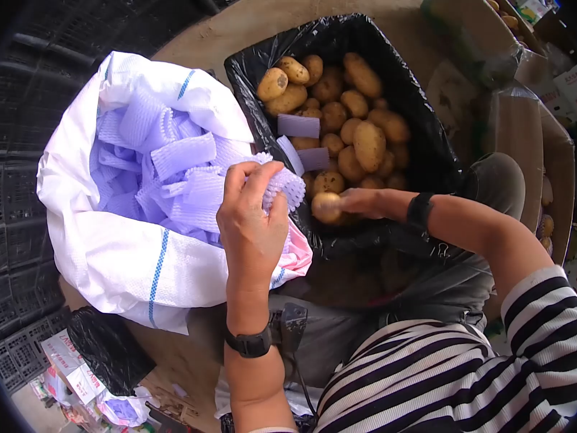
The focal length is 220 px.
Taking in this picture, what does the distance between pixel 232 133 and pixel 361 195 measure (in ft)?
0.802

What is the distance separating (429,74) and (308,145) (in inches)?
24.27

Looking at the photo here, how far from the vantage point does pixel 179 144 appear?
28.5cm

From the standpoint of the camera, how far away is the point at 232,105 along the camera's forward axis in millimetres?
336

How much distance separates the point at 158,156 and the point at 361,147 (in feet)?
1.217

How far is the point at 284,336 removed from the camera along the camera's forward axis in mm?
240

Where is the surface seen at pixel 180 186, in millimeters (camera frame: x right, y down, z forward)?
(-160, -45, 300)

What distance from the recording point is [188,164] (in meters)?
0.321

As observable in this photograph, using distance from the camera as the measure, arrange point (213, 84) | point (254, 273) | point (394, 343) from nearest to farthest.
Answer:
point (254, 273) < point (394, 343) < point (213, 84)

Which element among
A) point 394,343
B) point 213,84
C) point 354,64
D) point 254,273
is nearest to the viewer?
point 254,273

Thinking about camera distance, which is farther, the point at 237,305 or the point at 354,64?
the point at 354,64

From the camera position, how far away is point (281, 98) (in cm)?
46.0

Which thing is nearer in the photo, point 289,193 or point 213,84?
point 289,193

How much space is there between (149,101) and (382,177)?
48.1 cm

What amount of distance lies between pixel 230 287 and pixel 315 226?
0.254 m

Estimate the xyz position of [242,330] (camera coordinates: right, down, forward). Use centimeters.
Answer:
(-5.0, 12.3, 21.4)

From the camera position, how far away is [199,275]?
0.265 meters

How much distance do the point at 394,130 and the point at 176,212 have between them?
44.9 cm

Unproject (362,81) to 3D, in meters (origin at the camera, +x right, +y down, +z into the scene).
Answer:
(0.174, -0.323, 0.437)

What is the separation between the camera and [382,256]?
24.27 inches

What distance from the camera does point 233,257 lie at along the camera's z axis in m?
0.208

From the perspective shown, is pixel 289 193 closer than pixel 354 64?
Yes

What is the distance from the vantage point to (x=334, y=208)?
0.386 metres
